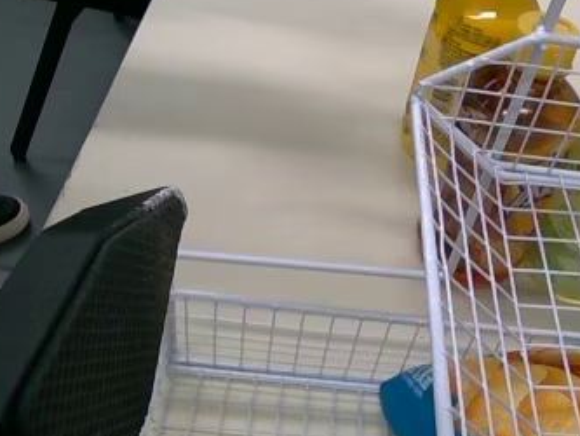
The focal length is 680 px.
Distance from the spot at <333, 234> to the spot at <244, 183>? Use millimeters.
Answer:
64 mm.
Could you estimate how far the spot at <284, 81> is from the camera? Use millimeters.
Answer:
488 mm.
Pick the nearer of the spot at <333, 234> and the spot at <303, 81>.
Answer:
The spot at <333, 234>.
